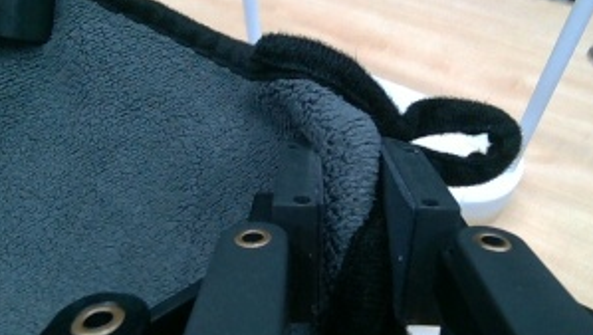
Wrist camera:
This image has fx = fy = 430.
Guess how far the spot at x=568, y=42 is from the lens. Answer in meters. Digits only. 0.158
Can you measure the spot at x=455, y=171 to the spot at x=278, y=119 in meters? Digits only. 0.044
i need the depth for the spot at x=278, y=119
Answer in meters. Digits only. 0.105
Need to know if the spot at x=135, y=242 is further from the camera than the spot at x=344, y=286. yep
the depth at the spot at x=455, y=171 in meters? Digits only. 0.100
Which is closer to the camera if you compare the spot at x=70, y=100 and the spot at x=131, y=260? spot at x=131, y=260
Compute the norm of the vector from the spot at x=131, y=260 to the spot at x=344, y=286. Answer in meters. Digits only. 0.056
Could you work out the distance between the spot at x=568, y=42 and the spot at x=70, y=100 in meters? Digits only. 0.177
